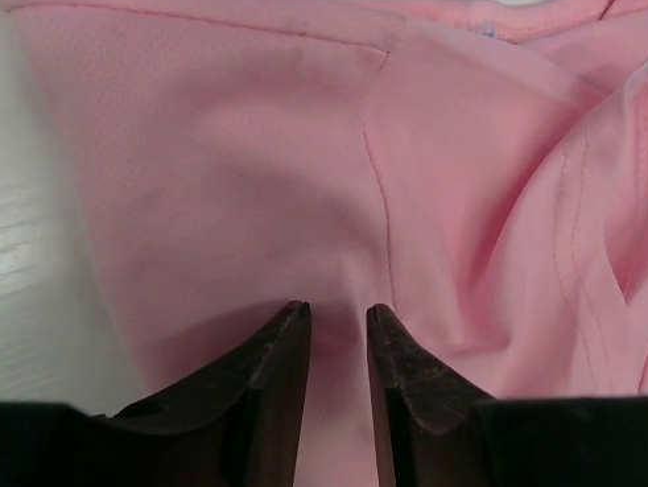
Query: Which one is less deep in the scene, the spot at pixel (354, 115) or the spot at pixel (432, 404)? Answer in JSON.
Result: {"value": "spot at pixel (432, 404)"}
Query: Which of the spot at pixel (593, 248) and the spot at pixel (71, 111) is at the greater distance from the camera? Answer in JSON.
Result: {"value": "spot at pixel (593, 248)"}
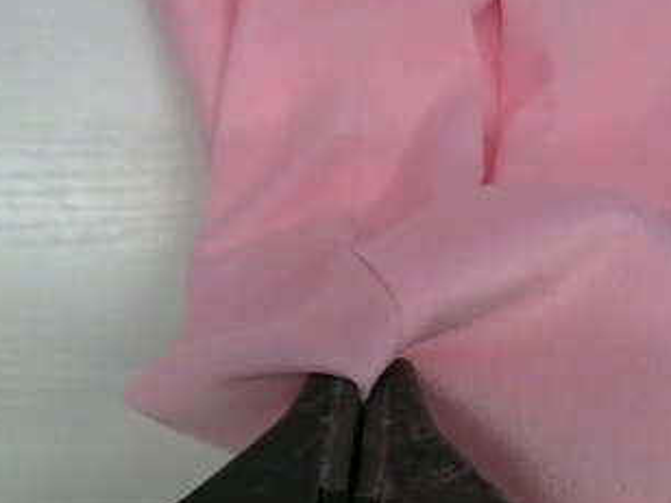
Query: Which of the spot at pixel (465, 338) and the spot at pixel (184, 112) is at the greater distance from the camera? Answer in JSON.
Result: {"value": "spot at pixel (184, 112)"}
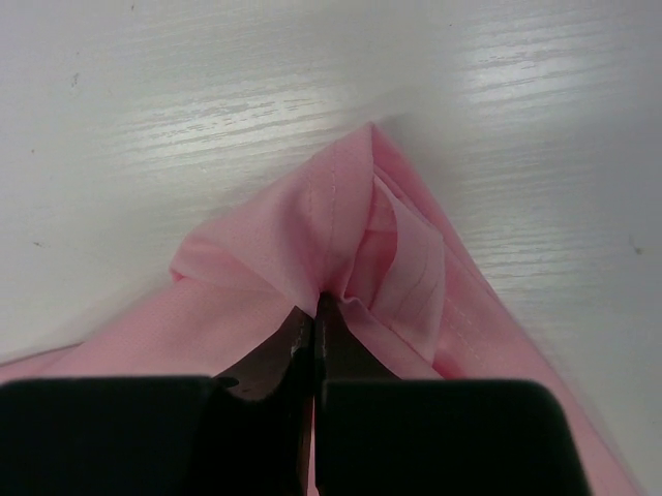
Query: Which of the spot at pixel (502, 169) and the spot at pixel (592, 399) is at the greater distance from the camera? Answer in JSON.
Result: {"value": "spot at pixel (592, 399)"}
